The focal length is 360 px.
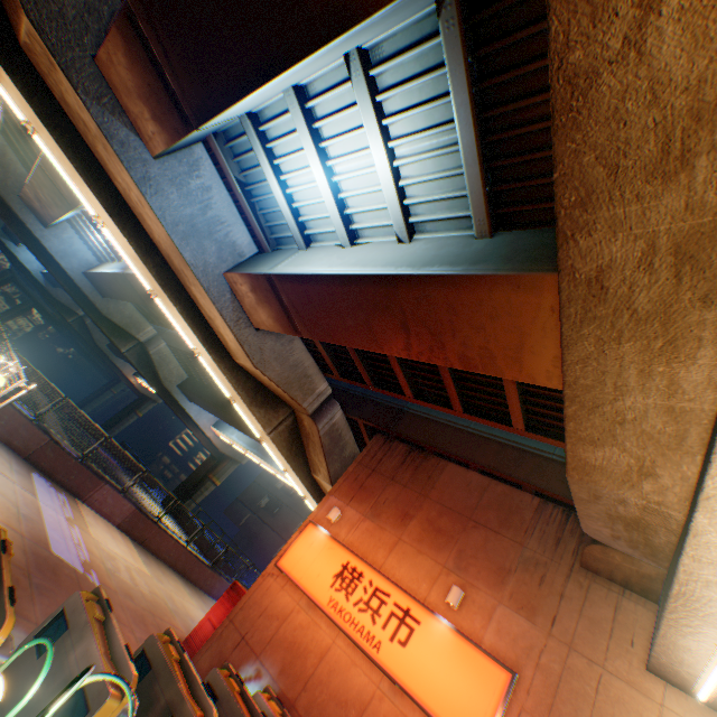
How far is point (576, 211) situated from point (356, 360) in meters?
9.21

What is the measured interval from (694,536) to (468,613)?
616cm

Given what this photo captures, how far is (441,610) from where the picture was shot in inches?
347

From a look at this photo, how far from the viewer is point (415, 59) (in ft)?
18.4

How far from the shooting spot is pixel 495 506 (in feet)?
33.9

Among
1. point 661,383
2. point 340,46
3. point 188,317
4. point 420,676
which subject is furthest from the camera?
point 188,317

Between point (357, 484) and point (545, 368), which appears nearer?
point (545, 368)

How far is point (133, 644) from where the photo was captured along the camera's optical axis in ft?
26.5

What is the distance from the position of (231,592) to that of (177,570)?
814 cm

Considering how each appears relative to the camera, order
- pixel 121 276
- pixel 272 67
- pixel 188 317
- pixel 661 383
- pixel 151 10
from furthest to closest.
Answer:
pixel 121 276
pixel 188 317
pixel 151 10
pixel 272 67
pixel 661 383

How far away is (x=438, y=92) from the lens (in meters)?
5.70

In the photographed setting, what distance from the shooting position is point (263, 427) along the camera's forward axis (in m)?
14.7

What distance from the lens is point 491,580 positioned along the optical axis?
8945 millimetres

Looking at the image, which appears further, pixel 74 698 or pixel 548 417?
pixel 548 417

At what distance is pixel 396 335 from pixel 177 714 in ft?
23.0

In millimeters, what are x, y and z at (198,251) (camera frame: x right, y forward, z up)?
(-4617, 10367, 3094)

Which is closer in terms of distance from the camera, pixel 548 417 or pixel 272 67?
pixel 272 67

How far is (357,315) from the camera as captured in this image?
8070mm

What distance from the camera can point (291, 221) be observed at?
943 cm

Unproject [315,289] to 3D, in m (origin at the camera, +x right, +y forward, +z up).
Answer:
(-1.02, 8.49, 1.63)

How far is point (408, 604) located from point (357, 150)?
34.8ft

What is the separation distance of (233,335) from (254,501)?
40.8m

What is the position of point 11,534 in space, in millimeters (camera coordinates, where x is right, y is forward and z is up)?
(-7428, 7680, -3780)
